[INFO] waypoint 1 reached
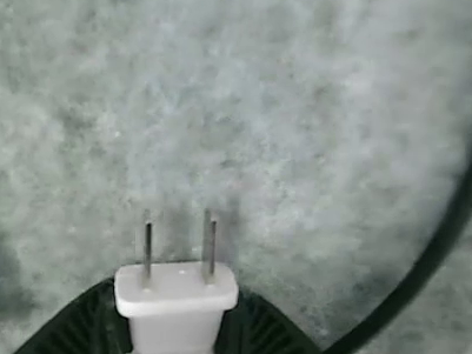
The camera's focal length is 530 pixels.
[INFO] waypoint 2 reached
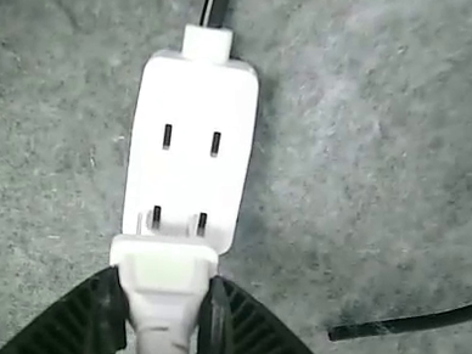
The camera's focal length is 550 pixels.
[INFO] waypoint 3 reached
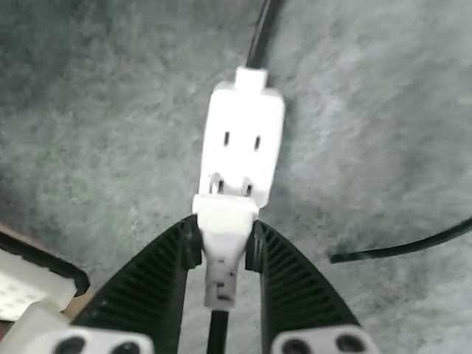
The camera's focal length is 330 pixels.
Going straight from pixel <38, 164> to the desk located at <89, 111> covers 4 centimetres.
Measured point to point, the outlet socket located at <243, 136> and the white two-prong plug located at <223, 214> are 3 centimetres apart.
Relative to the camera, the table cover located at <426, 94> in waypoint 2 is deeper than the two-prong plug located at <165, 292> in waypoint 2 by 3 centimetres.
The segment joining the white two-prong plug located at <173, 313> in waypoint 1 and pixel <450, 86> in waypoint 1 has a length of 7 centimetres.
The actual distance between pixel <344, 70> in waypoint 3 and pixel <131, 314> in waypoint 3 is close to 11 centimetres.
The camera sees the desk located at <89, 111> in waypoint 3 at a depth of 15 centimetres.
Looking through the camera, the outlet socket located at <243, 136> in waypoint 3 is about 13 centimetres away.
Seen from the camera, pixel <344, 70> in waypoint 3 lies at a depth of 13 centimetres.
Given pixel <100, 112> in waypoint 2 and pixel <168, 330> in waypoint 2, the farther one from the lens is pixel <100, 112> in waypoint 2.
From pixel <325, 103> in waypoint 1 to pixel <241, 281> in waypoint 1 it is 4 centimetres.
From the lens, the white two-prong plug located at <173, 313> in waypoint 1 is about 10 centimetres away.
